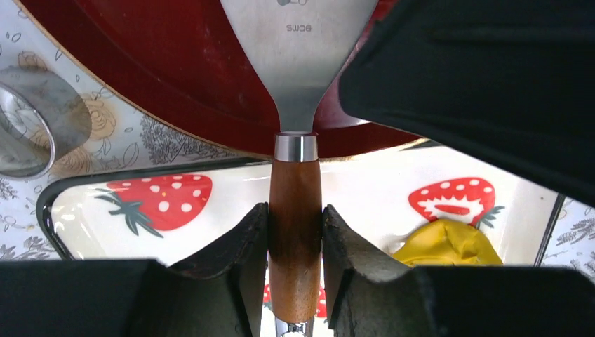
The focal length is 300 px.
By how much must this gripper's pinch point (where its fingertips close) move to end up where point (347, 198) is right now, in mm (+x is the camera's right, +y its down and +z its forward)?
(36, 0, 61)

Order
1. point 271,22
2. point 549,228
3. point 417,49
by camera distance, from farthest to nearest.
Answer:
point 549,228 → point 271,22 → point 417,49

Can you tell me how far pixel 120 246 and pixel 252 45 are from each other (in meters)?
0.202

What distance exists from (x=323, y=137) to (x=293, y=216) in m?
0.070

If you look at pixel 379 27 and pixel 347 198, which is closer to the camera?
pixel 379 27

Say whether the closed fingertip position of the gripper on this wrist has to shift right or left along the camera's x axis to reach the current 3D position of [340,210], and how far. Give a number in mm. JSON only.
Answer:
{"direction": "right", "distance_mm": 32}

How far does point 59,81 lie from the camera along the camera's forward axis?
0.175m

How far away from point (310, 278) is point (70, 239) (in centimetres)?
19.9

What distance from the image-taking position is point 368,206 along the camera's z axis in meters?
0.213

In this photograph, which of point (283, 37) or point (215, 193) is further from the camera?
point (215, 193)

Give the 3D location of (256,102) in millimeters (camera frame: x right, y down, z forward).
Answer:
(-25, -41, 179)

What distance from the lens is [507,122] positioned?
0.189ft

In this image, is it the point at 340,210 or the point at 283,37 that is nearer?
the point at 283,37

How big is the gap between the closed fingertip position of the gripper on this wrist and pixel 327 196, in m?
0.065

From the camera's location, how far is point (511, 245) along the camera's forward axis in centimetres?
22.6

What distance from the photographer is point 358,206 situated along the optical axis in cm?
21.4

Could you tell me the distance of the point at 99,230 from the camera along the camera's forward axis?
23.0 centimetres

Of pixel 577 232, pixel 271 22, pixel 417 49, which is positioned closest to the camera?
pixel 417 49

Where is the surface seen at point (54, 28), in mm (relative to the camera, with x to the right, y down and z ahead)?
(-117, -68, 143)

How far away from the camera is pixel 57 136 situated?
0.162 meters

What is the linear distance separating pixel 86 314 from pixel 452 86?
7.0 centimetres

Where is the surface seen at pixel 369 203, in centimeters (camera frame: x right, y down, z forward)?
(4.9, 2.3, 21.2)

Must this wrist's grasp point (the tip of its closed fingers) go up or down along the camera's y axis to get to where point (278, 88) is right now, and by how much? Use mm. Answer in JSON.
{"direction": "up", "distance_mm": 54}

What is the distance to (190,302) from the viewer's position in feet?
0.153

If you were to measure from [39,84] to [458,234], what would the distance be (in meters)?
0.275

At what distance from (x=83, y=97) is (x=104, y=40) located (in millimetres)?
44

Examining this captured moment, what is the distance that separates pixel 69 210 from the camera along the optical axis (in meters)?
0.212
